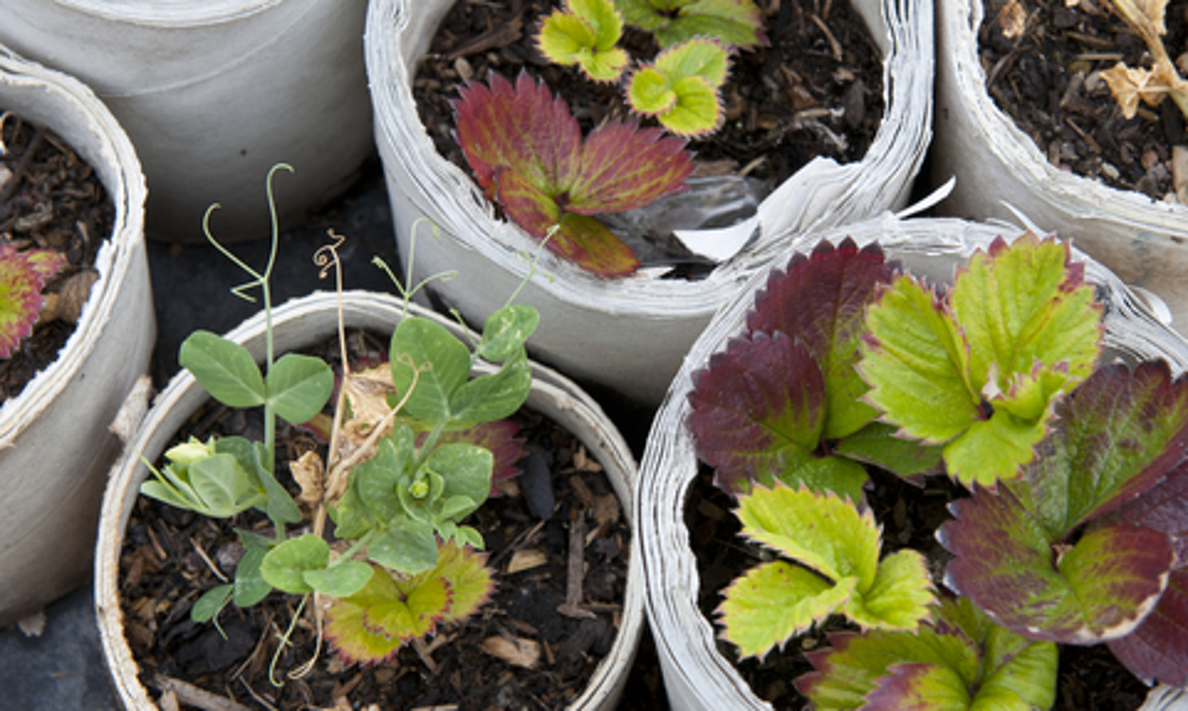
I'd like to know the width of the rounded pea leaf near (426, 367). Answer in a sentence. Side to side, the width of the rounded pea leaf near (426, 367) is about 0.021 m.
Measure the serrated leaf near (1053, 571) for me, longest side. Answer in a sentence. Measured end to end, the serrated leaf near (1053, 571) is approximately 0.057 m.
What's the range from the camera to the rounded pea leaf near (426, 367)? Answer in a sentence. The distance from the camera to the rounded pea leaf near (426, 367) is 0.405 m.
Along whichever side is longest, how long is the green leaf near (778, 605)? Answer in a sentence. Physically, the green leaf near (778, 605) is about 0.035 m in length.
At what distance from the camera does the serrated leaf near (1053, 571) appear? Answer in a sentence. Measured from the camera, the serrated leaf near (1053, 571) is 0.396 m away.
